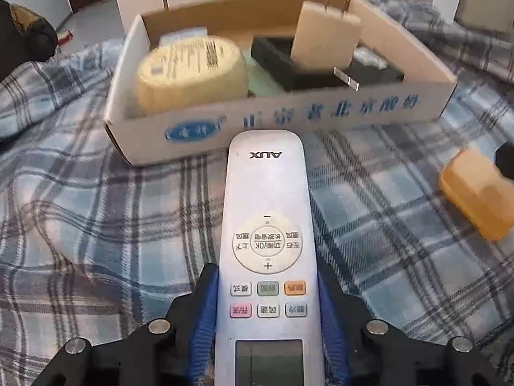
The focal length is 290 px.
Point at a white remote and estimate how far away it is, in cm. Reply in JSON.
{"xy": [269, 344], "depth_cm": 9.7}
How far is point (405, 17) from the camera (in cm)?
27.9
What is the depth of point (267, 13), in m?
0.27
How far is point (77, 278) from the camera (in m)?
0.13
